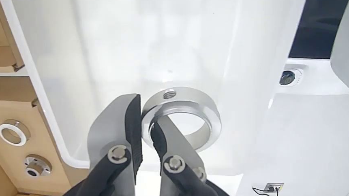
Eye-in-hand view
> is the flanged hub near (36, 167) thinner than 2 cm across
No.
